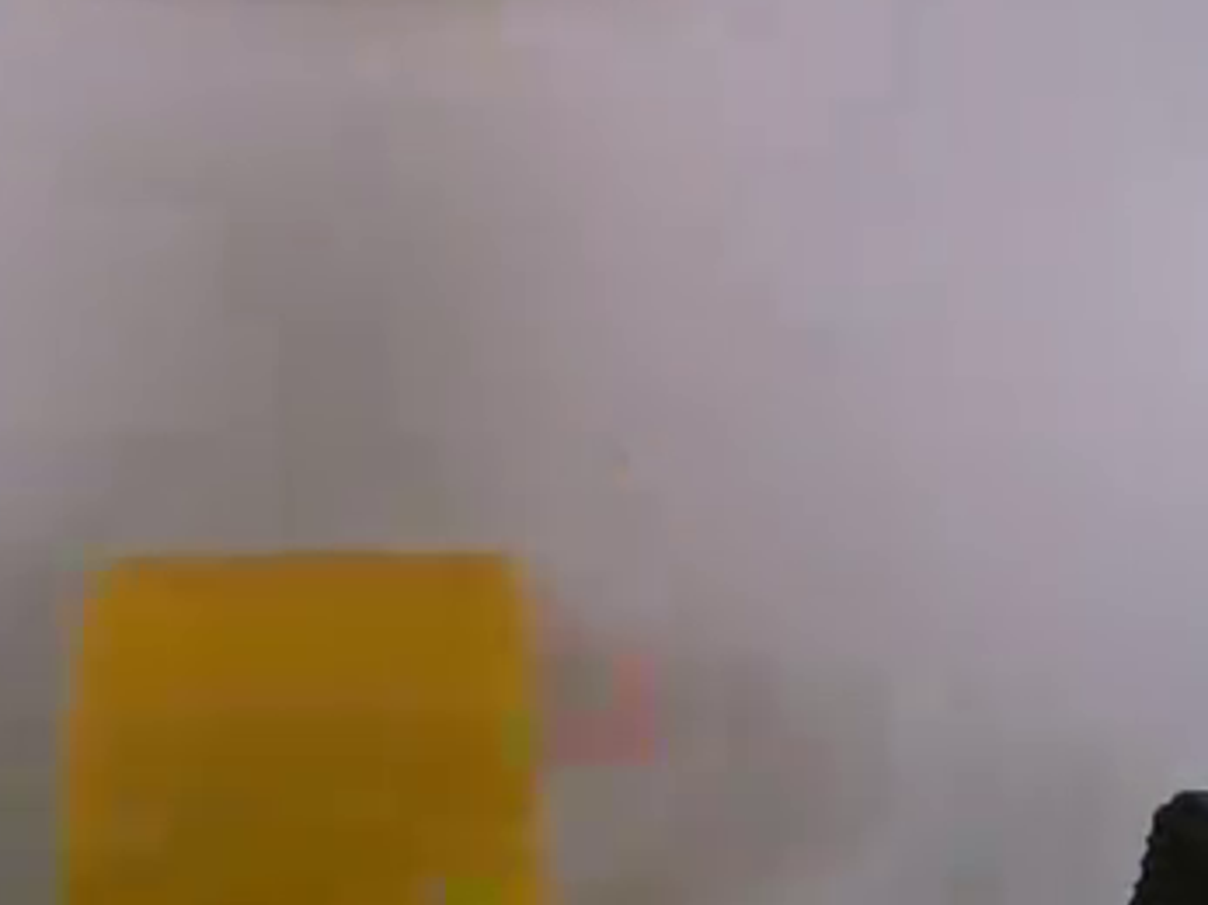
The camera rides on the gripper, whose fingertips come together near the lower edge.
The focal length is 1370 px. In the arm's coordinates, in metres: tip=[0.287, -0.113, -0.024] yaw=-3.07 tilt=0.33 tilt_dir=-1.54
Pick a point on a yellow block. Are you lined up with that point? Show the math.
Yellow block: at (315, 757)
Going straight down, the gripper lands at: (482, 882)
Offset right in the image ≈ -0.010 m
Offset up in the image ≈ 0.013 m
Image right, in the arm's axes = (cos(yaw), sin(yaw)) = (cos(-3.07), sin(-3.07)) = (-0.997, -0.072)
Image up, in the arm's axes = (-sin(yaw), cos(yaw)) = (0.072, -0.997)
Move = offset right × image right + offset up × image up = -0.010 × (-0.997, -0.072) + 0.013 × (0.072, -0.997) = (0.011, -0.012) m
Goal = tip + move = (0.287, -0.113) + (0.011, -0.012) = (0.298, -0.125) m
Distance to move = √(0.011² + (-0.012)²) = 0.016 m
Lined up (within 0.02 m)? 0.016 < 0.02, so yes
